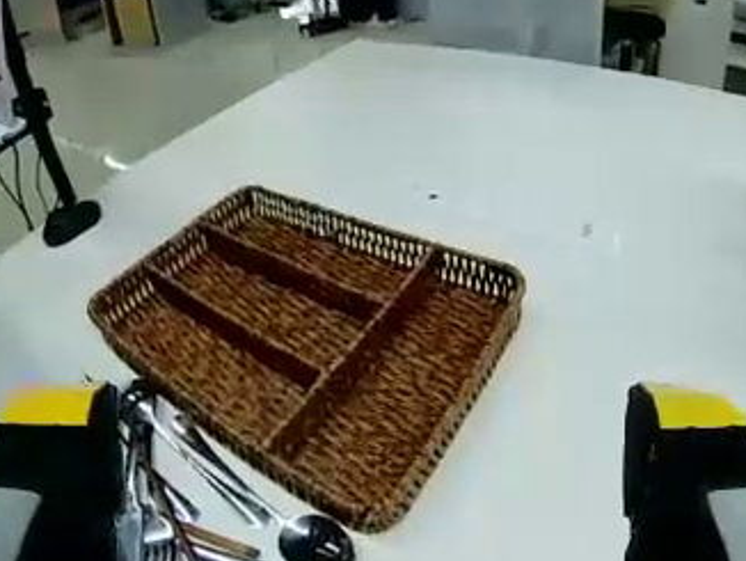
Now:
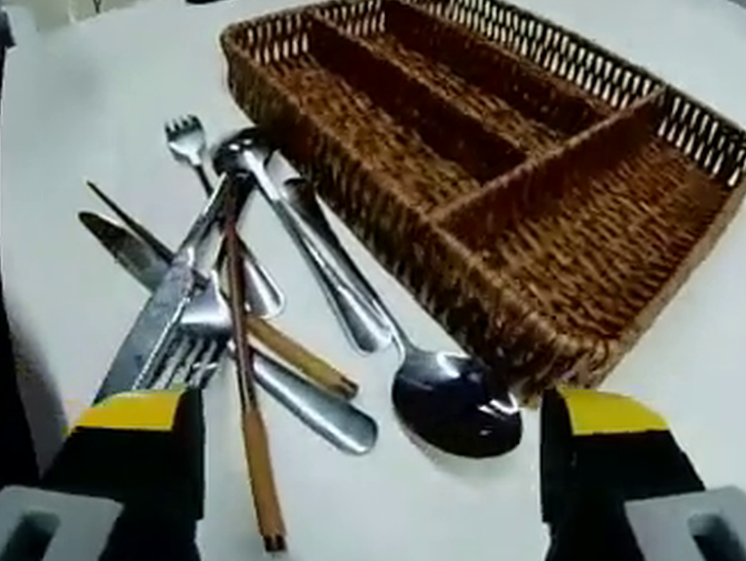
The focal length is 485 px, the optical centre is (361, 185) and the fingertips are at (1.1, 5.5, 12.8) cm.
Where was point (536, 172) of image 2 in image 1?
[329, 381]
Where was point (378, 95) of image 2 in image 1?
[214, 326]
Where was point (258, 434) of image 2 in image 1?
out of view
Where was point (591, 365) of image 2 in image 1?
[379, 514]
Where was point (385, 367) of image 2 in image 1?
[270, 532]
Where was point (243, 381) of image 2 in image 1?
out of view
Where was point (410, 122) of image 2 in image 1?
[243, 346]
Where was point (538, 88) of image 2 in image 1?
[331, 286]
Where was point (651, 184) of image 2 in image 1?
[436, 333]
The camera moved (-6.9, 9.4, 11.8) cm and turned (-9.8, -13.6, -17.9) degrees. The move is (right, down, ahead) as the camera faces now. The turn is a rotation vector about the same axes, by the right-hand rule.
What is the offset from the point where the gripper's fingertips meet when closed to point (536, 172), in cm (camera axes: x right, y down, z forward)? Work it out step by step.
Same point in image 1: (329, 381)
Lens distortion: too large to triangulate
Estimated depth: about 24.6 cm
Right of the camera: about 9.3 cm
Down from the camera: about -0.7 cm
Offset = (right, down, depth) - fingertips = (9.3, -0.7, 24.6) - (1.1, 5.5, 12.8) = (8.2, -6.2, 11.8) cm
Between the fingers? no
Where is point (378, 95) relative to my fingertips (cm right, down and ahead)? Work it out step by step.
Same point in image 1: (214, 326)
Lens distortion: too large to triangulate
Estimated depth: about 35.3 cm
Right of the camera = (x - centre x) * depth / focal length = (378 - 361) * 35.3 / 485 = 1.2 cm
Down from the camera = (y - centre y) * depth / focal length = (95 - 185) * 35.3 / 485 = -6.6 cm
Offset = (right, down, depth) - fingertips = (1.2, -6.6, 35.3) - (1.1, 5.5, 12.8) = (0.1, -12.1, 22.5) cm
Between the fingers? no
